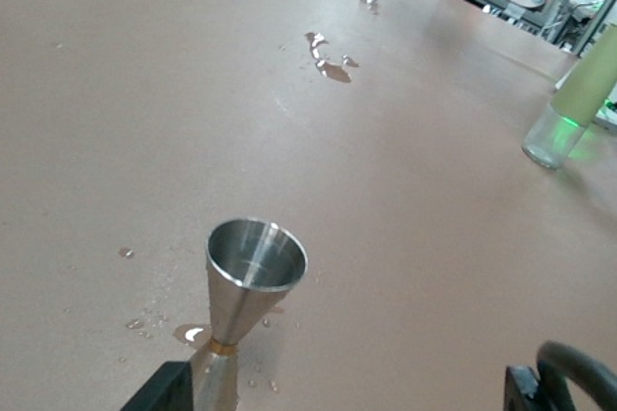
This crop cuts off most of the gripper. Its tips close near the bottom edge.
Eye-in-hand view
**Question:** You're trying to reach the jigger. Move left or right?
**Answer:** left

**Question:** How far forward along the approach axis does the jigger sit relative to the gripper's fingertips? Measure in cm.
**Answer:** 10.1

